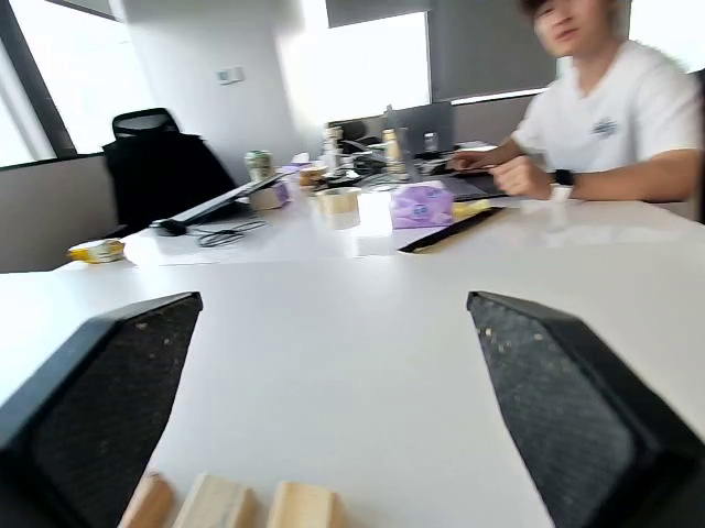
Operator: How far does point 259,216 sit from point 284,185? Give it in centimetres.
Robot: 13.8
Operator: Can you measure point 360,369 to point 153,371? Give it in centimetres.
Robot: 23.5
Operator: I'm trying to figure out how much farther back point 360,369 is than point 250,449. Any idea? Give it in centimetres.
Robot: 6.0
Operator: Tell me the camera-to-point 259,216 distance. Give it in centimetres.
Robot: 86.1
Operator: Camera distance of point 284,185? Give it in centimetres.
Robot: 93.9
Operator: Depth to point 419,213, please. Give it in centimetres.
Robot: 60.4
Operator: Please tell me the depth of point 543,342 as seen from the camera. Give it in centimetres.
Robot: 6.5
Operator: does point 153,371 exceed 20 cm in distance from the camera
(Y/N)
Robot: N
